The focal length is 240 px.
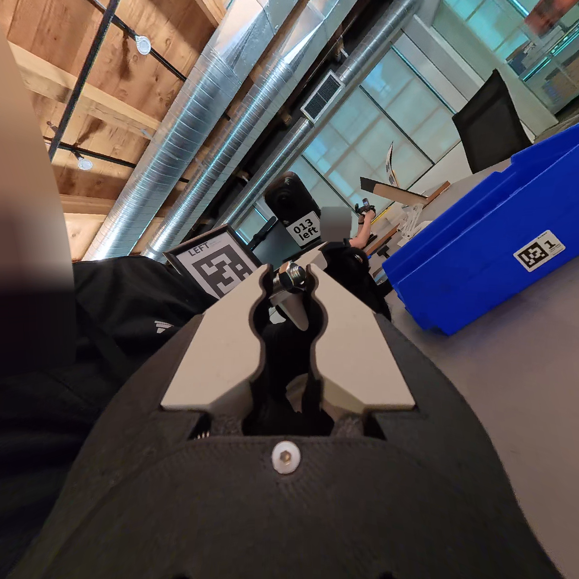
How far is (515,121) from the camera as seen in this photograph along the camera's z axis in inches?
43.79

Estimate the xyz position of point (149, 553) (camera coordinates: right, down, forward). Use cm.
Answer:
(-2.2, 4.1, 3.8)

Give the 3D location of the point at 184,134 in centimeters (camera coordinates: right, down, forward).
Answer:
(-111.7, -164.7, 258.9)

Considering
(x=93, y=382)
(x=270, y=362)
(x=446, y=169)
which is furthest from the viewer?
(x=446, y=169)

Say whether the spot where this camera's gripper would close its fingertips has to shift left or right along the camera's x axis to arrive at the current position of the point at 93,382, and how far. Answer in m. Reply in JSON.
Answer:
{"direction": "left", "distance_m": 0.178}

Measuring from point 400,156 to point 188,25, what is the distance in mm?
3792

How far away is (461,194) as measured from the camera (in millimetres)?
1105

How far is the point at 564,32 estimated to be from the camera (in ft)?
10.745

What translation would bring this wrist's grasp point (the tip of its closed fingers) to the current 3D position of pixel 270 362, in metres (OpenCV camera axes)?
(-0.037, 0.156, 0.320)

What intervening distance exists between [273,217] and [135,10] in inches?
95.44

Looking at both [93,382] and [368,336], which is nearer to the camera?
[368,336]

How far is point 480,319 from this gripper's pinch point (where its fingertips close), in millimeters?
295

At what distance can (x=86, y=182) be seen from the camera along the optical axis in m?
2.868

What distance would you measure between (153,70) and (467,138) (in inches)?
117.40

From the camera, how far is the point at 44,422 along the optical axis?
188mm

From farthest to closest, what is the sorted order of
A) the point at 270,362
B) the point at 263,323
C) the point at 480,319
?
the point at 270,362 → the point at 480,319 → the point at 263,323

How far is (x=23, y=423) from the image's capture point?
0.182 metres

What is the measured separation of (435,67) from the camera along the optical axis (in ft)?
13.335

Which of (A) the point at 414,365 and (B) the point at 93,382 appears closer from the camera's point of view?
(A) the point at 414,365

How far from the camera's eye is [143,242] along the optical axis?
13.371 feet

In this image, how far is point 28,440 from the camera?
0.176 metres

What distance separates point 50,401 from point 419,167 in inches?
220.73

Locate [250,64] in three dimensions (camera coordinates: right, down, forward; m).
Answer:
(-0.393, -2.276, 2.462)

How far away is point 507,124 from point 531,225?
4.481ft

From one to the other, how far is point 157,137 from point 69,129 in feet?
2.484

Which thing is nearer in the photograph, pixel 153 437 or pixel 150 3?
pixel 153 437

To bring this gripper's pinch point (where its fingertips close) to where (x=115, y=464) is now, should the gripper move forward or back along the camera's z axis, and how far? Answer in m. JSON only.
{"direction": "back", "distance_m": 0.101}
